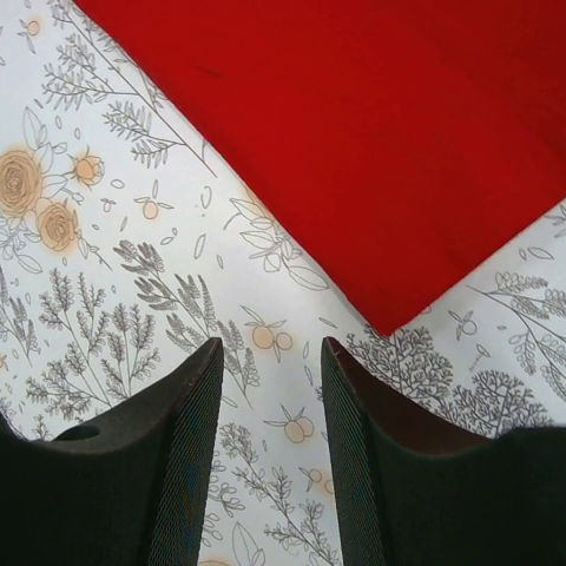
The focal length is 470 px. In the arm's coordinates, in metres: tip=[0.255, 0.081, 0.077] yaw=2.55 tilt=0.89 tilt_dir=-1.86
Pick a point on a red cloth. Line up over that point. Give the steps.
Red cloth: at (407, 132)
Where the gripper would land: (323, 324)
Gap right in the picture ~ 0.036 m
Gap up in the picture ~ 0.082 m
Picture right, in the arm's axes = (cos(yaw), sin(yaw)) = (cos(2.55), sin(2.55)) = (-0.830, 0.558)
Picture up, in the arm's axes = (-sin(yaw), cos(yaw)) = (-0.558, -0.830)
Move = gap right * picture right + gap up * picture up = 0.036 * (-0.830, 0.558) + 0.082 * (-0.558, -0.830) = (-0.076, -0.048) m
Goal = tip + move = (0.255, 0.081) + (-0.076, -0.048) = (0.179, 0.033) m
Length of the move = sqrt((-0.076)**2 + (-0.048)**2) = 0.090 m
Lined up already (within 0.02 m)? 0.090 >= 0.02, so no
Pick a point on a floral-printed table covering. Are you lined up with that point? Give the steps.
Floral-printed table covering: at (79, 236)
Where the gripper would land: (323, 324)
Gap right in the picture ~ -0.141 m
Gap up in the picture ~ 0.044 m
Picture right, in the arm's axes = (cos(yaw), sin(yaw)) = (cos(2.55), sin(2.55)) = (-0.830, 0.558)
Picture up, in the arm's axes = (-sin(yaw), cos(yaw)) = (-0.558, -0.830)
Move = gap right * picture right + gap up * picture up = -0.141 * (-0.830, 0.558) + 0.044 * (-0.558, -0.830) = (0.092, -0.115) m
Goal = tip + move = (0.255, 0.081) + (0.092, -0.115) = (0.347, -0.034) m
Length of the move = sqrt(0.092**2 + (-0.115)**2) = 0.147 m
Lined up (within 0.02 m)? 0.147 >= 0.02, so no
